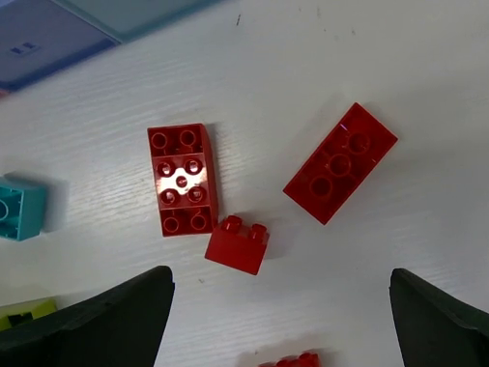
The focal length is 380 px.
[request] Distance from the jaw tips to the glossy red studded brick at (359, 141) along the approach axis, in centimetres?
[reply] 9.2cm.
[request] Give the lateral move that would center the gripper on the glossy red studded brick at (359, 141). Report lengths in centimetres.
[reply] 4.2cm to the right.
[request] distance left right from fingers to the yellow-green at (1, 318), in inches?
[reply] 6.8in to the left.
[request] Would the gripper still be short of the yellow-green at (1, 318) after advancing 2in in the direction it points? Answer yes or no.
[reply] No.
